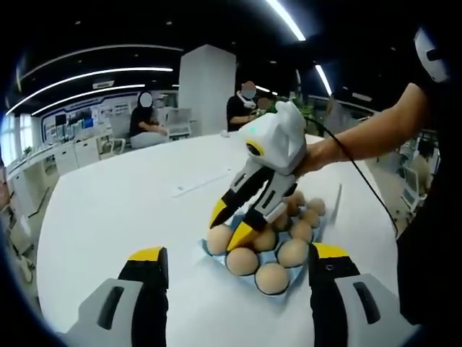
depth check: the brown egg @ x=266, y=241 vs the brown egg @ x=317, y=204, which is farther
The brown egg @ x=317, y=204.
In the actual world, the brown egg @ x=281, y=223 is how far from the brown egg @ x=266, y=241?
About 4.5 centimeters.
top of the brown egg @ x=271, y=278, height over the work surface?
About 4.9 centimeters.
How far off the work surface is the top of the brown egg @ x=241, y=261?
About 5.0 centimeters.
